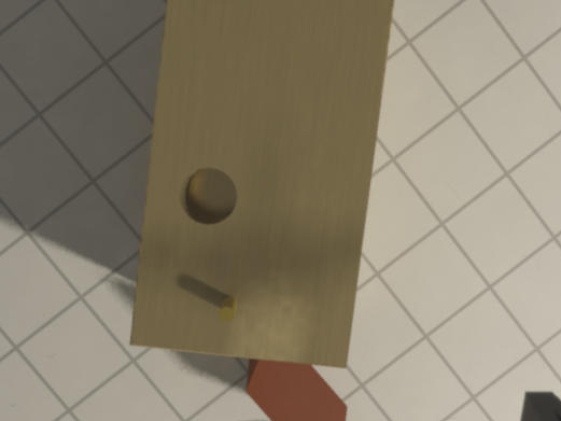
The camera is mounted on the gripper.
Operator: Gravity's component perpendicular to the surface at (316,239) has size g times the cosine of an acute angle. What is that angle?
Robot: 0 deg
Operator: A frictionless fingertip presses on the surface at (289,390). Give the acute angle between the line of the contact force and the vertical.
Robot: 75 deg
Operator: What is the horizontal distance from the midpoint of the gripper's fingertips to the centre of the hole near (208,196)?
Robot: 3.6 centimeters
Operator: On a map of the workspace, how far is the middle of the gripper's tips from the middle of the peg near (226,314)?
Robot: 1.1 centimeters
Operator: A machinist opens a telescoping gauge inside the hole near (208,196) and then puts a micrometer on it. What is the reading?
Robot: 1.9 centimeters
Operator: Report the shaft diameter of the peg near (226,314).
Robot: 0.5 centimeters
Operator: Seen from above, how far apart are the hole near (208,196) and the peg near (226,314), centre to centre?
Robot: 3.8 centimeters
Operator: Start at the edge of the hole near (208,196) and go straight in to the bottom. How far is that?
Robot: 2.1 centimeters
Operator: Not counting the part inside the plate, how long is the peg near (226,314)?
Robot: 1.2 centimeters
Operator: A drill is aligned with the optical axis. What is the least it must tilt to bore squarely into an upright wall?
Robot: 83 deg
